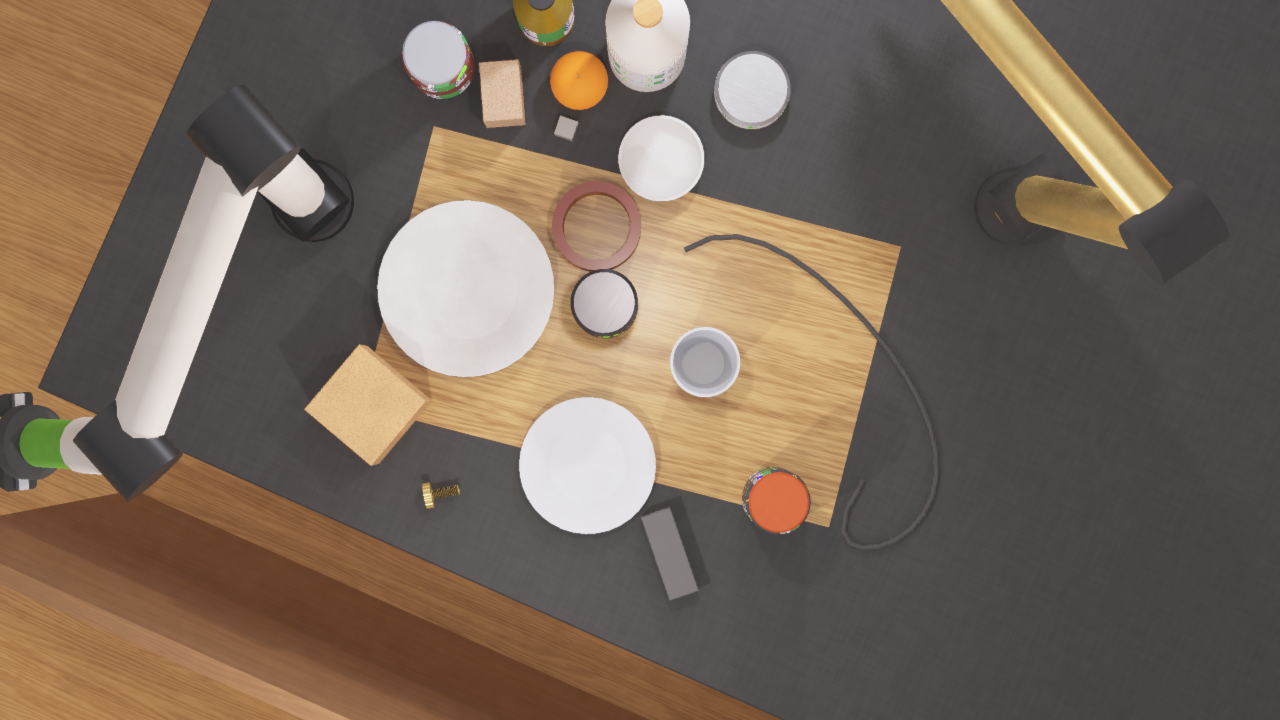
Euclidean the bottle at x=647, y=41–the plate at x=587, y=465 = 0.52 meters
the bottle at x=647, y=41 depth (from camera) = 2.55 meters
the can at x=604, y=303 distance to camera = 2.70 meters
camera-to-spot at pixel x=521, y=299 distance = 2.81 meters
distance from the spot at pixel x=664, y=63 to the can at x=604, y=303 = 0.28 meters
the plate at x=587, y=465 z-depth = 2.81 meters
